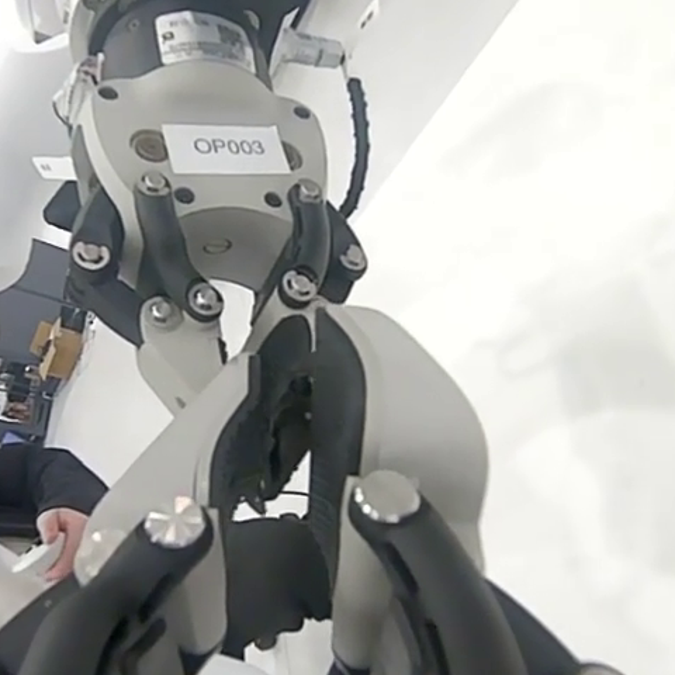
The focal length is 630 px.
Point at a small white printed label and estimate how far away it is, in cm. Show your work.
Location: (198, 149)
Edges: (168, 149), (281, 149)
Span in the image = 281 - 168 = 113 px
Real span ≈ 3.4 cm
Distance from the camera = focal length * real span / span in the image = 630 * 3.4 / 113 = 19.0 cm
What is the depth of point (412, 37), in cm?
187.5
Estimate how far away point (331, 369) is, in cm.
11.5
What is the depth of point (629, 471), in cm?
30.1
